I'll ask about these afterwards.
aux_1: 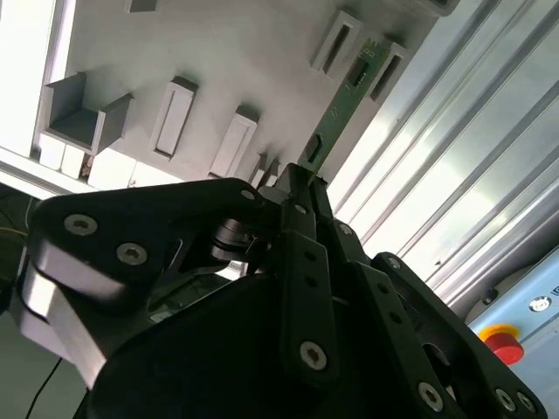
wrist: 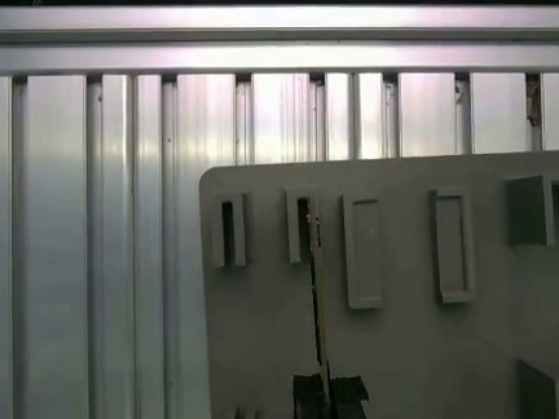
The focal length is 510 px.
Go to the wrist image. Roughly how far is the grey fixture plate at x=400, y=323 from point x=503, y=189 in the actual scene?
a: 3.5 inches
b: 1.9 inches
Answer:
a: 3.5 inches
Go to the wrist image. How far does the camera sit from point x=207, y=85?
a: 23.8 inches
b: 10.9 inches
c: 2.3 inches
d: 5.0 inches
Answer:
b: 10.9 inches
